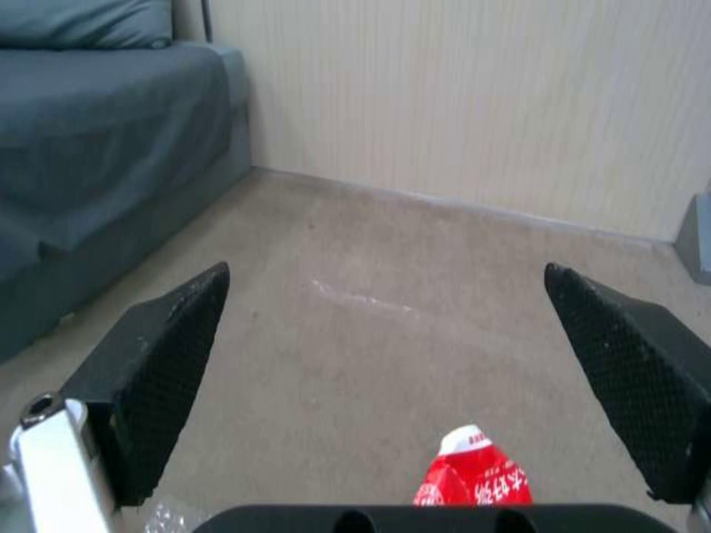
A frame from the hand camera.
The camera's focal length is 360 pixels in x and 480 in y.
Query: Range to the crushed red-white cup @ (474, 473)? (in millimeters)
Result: Estimated at 450 mm.
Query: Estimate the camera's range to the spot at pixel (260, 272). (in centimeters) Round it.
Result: Depth: 81 cm.
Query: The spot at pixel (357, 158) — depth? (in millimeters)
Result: I'd say 1111 mm.
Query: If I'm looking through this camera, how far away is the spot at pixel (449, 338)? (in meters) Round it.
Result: Estimated at 0.67 m.
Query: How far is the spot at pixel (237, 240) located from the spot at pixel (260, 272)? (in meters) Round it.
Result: My estimate is 0.14 m.
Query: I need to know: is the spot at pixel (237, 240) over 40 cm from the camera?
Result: yes
